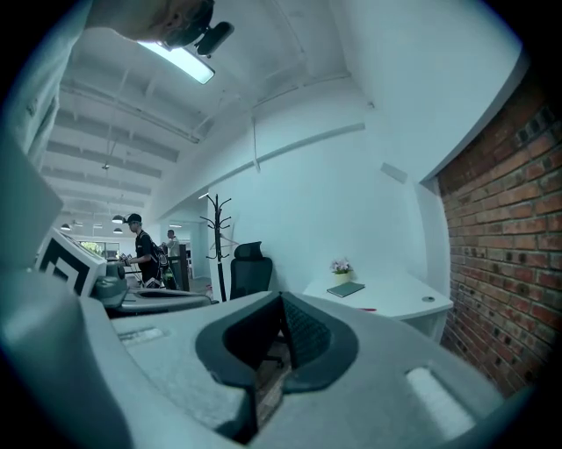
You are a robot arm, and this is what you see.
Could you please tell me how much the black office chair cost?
I'm sorry, but the chair's price can't be told from this photo.
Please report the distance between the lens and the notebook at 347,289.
~2.6 feet
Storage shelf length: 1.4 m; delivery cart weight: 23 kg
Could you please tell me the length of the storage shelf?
1.4 m
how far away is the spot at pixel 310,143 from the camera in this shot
~4.5 feet
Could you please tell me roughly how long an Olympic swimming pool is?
50 metres
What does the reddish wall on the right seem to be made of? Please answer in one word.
Brick
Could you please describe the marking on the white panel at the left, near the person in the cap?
Black, angular, square-like lines
